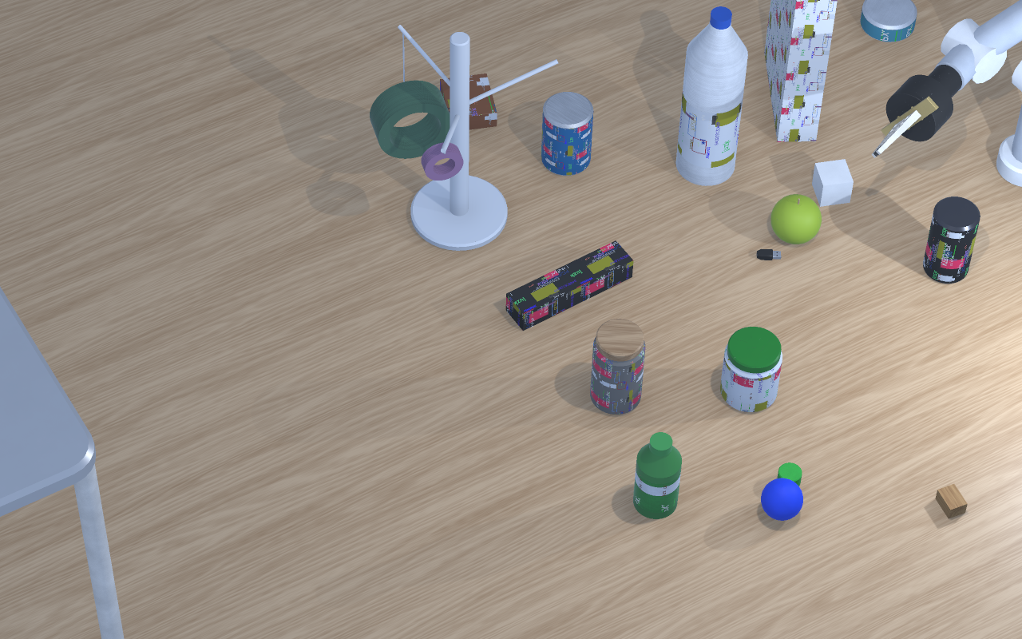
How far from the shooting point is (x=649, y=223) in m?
4.032

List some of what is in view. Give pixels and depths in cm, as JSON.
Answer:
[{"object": "jar", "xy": [617, 367], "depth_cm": 371.8}, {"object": "block", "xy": [832, 182], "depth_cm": 402.7}]

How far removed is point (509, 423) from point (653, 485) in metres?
0.258

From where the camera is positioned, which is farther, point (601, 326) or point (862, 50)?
point (862, 50)

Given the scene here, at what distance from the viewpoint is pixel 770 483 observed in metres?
3.677

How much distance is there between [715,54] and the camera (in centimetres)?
388.9

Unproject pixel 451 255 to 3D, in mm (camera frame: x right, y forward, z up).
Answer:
(-86, 3986, 93)

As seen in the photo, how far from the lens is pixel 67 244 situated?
3.987 meters

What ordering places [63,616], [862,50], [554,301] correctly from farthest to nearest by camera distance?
[862,50] → [554,301] → [63,616]

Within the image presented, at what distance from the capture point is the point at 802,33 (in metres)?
3.962

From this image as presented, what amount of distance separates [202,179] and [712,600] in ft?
3.374

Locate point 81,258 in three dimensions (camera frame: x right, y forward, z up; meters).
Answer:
(-0.618, 3.970, 0.088)

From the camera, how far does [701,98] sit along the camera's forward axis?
3.944 m

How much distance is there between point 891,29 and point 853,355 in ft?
2.065

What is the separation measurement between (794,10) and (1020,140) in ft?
1.329

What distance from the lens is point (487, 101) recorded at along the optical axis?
162.94 inches

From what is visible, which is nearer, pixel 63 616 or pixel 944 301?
pixel 63 616

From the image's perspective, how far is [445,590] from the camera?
11.871 ft
